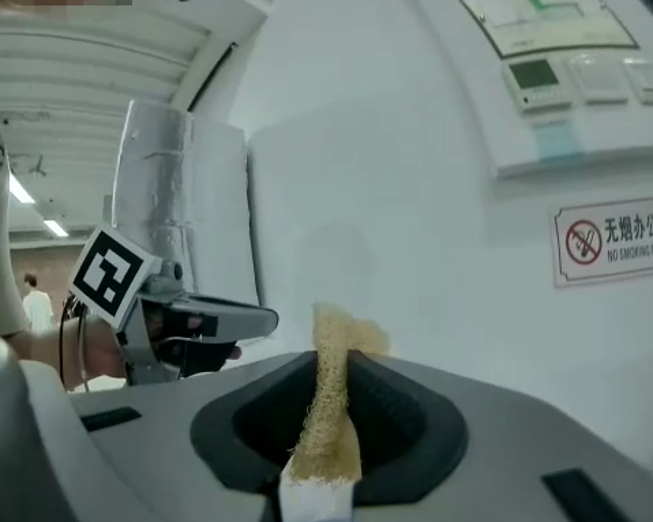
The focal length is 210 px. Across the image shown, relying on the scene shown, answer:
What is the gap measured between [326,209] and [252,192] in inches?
11.30

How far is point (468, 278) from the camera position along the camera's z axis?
0.948 ft

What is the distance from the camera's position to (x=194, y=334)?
0.497 ft

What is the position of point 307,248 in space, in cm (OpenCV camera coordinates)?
(-4.5, -2.9, 48.1)

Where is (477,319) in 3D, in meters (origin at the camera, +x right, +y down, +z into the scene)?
(0.242, 0.097, 0.280)

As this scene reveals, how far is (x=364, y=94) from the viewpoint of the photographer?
360mm

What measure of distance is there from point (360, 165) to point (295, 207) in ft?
0.633

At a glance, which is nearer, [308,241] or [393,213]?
[393,213]

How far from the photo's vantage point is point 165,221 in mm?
398

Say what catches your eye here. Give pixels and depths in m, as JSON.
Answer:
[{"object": "sponge", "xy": [334, 395], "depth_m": 0.101}]

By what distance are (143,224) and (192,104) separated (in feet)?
4.055

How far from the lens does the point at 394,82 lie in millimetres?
318

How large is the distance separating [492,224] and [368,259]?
8.83 inches

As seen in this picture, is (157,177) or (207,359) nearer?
(207,359)

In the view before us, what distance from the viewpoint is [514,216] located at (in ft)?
0.778

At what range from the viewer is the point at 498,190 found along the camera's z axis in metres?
0.248

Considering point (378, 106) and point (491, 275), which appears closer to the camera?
point (491, 275)

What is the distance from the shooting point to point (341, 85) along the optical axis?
0.389m
